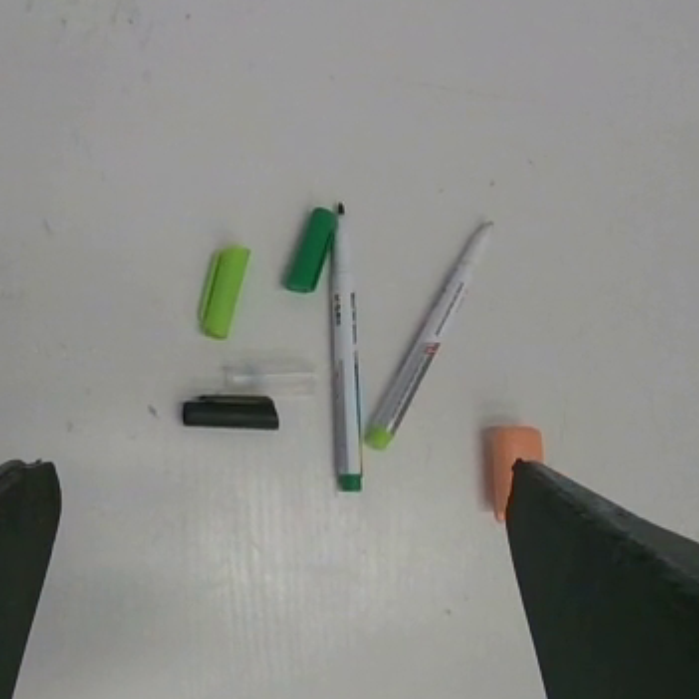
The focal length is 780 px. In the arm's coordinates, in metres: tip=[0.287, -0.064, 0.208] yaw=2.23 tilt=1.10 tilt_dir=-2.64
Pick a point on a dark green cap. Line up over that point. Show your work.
Dark green cap: pixel (321, 226)
Where the gripper would land: (152, 515)
Gap right in the picture ≈ 0.072 m
Gap up in the picture ≈ 0.132 m
Picture right, in the arm's axes = (cos(yaw), sin(yaw)) = (cos(2.23), sin(2.23)) = (-0.612, 0.790)
Picture up, in the arm's axes = (-sin(yaw), cos(yaw)) = (-0.790, -0.612)
Move = gap right × picture right + gap up × picture up = 0.072 × (-0.612, 0.790) + 0.132 × (-0.790, -0.612) = (-0.148, -0.024) m
Target = tip + move = (0.287, -0.064) + (-0.148, -0.024) = (0.139, -0.088) m
Length of the move = √((-0.148)² + (-0.024)²) = 0.150 m
Lined up before the move (within 0.02 m)? 0.150 ≥ 0.02, so no
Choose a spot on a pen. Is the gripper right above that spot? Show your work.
Pen: pixel (409, 375)
Where the gripper would land: (152, 515)
Gap right in the picture ≈ 0.115 m
Gap up in the picture ≈ 0.065 m
Picture right, in the arm's axes = (cos(yaw), sin(yaw)) = (cos(2.23), sin(2.23)) = (-0.612, 0.790)
Picture up, in the arm's axes = (-sin(yaw), cos(yaw)) = (-0.790, -0.612)
Move = gap right × picture right + gap up × picture up = 0.115 × (-0.612, 0.790) + 0.065 × (-0.790, -0.612) = (-0.122, 0.051) m
Target = tip + move = (0.287, -0.064) + (-0.122, 0.051) = (0.165, -0.013) m
Length of the move = √((-0.122)² + 0.051²) = 0.132 m
Lined up (within 0.02 m)? 0.132 ≥ 0.02, so no
